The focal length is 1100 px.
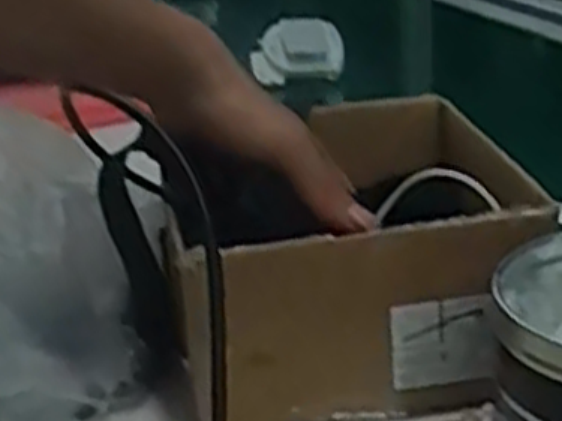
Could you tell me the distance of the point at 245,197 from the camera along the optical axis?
586 mm

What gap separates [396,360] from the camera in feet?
1.773

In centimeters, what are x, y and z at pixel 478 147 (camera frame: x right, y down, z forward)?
(12.9, -4.1, 71.1)

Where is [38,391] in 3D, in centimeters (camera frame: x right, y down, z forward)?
(-11.7, 8.7, 53.4)

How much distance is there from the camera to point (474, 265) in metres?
0.525

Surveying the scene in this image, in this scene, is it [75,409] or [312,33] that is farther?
[312,33]

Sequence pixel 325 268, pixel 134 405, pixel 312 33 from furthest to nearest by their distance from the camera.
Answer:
pixel 312 33 → pixel 134 405 → pixel 325 268

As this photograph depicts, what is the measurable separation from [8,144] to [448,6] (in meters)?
1.244

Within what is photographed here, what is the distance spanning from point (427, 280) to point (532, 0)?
1026mm

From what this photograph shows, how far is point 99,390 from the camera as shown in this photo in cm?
52.9

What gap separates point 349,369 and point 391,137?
0.637 feet

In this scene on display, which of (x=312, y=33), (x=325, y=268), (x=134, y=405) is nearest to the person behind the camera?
(x=325, y=268)

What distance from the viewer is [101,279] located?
1.776ft

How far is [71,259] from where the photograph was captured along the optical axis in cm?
52.3

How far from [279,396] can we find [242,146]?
13.0 cm

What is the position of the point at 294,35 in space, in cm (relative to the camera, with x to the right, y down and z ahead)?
(1.5, -19.0, 118.8)

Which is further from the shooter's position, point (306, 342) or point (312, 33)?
point (312, 33)

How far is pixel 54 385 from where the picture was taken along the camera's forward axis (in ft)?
1.761

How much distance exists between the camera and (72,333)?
0.531 meters

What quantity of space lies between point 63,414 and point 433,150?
293mm

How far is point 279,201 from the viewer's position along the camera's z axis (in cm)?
59.2

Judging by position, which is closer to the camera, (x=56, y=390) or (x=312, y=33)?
(x=56, y=390)

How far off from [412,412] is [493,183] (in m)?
0.217
